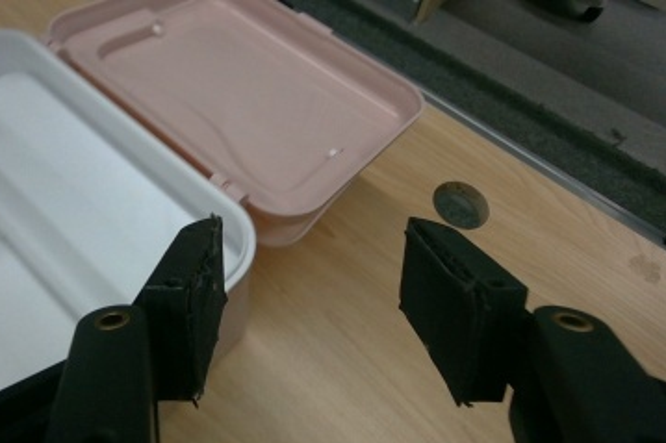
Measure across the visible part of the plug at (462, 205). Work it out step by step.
Real size ≈ 4.6 cm
Endpoints: (435, 205), (486, 205)
Size in the image = 486 - 435 = 51 px
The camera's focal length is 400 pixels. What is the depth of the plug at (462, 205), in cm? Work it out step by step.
Distance from the camera = focal length · real size / size in the image = 400 · 4.6 / 51 = 36.1 cm
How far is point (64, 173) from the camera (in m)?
0.221
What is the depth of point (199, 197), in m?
0.197
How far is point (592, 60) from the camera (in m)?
1.364
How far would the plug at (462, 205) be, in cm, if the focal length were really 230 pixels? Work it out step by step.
Distance from the camera = focal length · real size / size in the image = 230 · 4.6 / 51 = 20.7 cm
